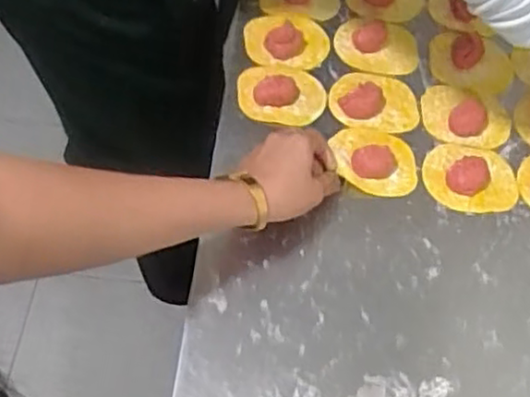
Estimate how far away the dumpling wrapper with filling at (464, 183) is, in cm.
62.9
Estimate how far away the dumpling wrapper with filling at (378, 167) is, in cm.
63.5
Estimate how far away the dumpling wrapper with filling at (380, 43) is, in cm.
71.1
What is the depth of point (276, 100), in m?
0.663
